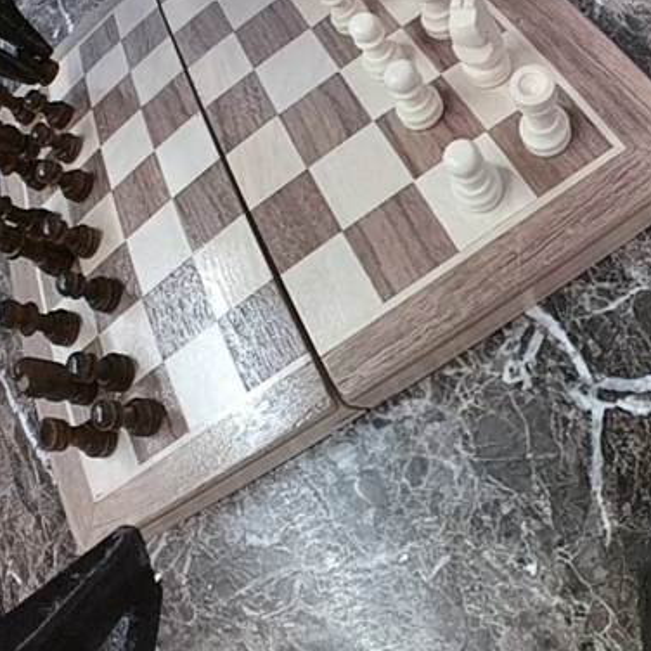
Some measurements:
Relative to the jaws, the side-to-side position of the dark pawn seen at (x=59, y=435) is 5.0 in left.
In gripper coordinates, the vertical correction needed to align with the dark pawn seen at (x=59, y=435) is 2.0 in down.
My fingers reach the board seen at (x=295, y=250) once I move 1.4 in left, 0.1 in up and 5.0 in forward.
